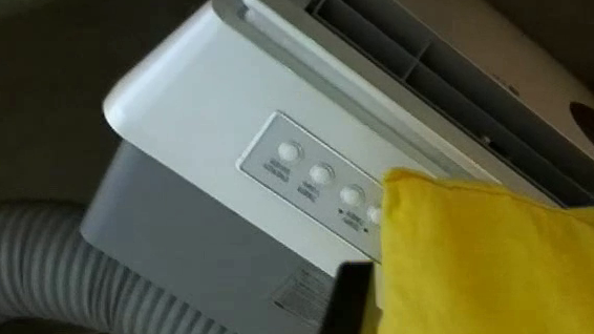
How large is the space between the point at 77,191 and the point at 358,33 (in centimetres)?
95.5

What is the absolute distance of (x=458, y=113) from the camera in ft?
1.876

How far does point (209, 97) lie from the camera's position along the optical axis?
1.703ft

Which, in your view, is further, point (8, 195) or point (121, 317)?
point (8, 195)

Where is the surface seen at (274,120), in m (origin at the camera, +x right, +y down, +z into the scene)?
(-0.013, -0.031, 0.518)

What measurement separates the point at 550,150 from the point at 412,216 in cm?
20.6

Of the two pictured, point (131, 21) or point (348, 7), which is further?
point (131, 21)

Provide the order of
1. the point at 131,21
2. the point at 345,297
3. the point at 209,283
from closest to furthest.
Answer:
the point at 345,297, the point at 209,283, the point at 131,21

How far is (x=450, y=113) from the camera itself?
0.572 meters

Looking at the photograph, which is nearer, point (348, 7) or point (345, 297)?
point (345, 297)

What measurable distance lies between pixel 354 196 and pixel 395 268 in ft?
0.293

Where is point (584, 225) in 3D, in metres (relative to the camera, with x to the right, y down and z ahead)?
(0.172, 0.035, 0.442)

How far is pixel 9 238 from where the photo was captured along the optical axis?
0.822 meters

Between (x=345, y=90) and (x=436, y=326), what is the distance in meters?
0.177

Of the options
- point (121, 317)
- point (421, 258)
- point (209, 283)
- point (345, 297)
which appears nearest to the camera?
point (345, 297)

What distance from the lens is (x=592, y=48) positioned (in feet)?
4.030

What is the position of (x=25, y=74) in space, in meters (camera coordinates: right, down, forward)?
(-0.428, -0.149, 1.352)

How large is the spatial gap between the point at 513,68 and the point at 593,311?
387 millimetres

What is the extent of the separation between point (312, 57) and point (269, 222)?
0.372ft

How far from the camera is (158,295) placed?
0.791 m

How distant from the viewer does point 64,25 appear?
1313 mm

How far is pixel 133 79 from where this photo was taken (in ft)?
1.725

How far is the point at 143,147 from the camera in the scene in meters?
0.528
